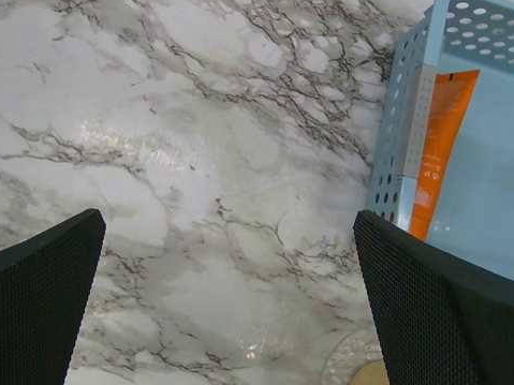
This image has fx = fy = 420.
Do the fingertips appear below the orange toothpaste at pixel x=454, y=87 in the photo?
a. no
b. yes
b.
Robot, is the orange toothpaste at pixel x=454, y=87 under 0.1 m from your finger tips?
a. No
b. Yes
a.
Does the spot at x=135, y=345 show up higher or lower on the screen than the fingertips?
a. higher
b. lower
b.
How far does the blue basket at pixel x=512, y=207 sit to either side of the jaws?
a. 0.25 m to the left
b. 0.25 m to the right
b.
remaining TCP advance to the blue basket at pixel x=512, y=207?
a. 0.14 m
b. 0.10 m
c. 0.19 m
a.
